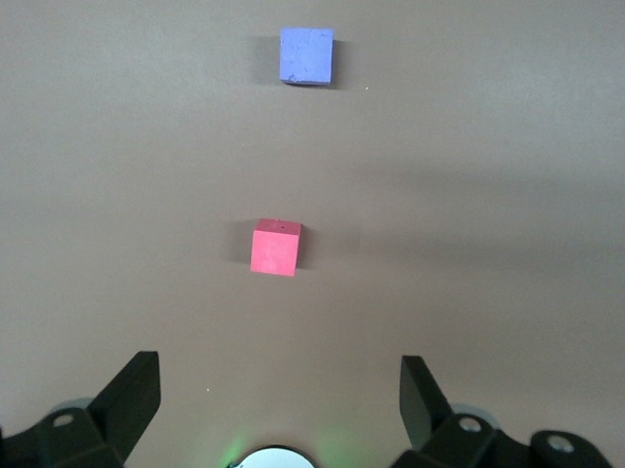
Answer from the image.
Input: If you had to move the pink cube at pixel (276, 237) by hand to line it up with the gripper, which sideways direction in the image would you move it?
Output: right
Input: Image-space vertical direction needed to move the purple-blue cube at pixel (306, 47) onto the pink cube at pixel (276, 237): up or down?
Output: down
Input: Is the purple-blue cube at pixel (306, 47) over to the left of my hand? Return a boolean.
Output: false
